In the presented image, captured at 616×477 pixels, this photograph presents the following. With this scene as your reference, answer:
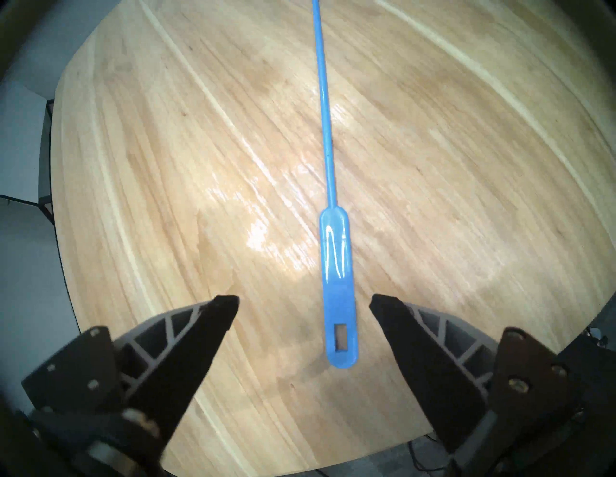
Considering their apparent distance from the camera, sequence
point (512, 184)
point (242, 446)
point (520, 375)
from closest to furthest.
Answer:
point (520, 375) → point (512, 184) → point (242, 446)

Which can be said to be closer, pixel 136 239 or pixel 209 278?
pixel 209 278

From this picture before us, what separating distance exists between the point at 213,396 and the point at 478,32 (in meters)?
0.41

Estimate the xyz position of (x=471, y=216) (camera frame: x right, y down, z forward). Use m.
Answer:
(0.114, -0.014, 0.152)

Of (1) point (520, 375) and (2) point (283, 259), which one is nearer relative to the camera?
(1) point (520, 375)

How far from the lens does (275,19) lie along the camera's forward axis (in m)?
0.22

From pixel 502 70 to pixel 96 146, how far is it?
1.548ft

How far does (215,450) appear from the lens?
0.18m

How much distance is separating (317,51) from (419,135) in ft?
0.41

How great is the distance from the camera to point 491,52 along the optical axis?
0.16 metres

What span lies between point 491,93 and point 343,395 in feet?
0.85

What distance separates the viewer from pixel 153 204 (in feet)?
0.73

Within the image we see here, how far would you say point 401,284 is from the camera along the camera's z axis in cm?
15.8

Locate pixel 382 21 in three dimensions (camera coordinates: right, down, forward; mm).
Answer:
(72, -204, 186)

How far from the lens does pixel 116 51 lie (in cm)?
30.8

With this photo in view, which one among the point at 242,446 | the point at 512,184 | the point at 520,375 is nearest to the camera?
the point at 520,375

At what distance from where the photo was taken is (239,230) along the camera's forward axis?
0.19 meters

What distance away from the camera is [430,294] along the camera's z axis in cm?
15.3

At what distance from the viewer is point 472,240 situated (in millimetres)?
150

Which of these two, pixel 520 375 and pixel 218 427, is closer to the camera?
pixel 520 375

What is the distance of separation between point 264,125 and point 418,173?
0.13 m

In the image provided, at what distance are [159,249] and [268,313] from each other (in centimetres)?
12.7

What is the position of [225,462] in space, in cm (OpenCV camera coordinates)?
(-7.4, 20.5, 17.3)
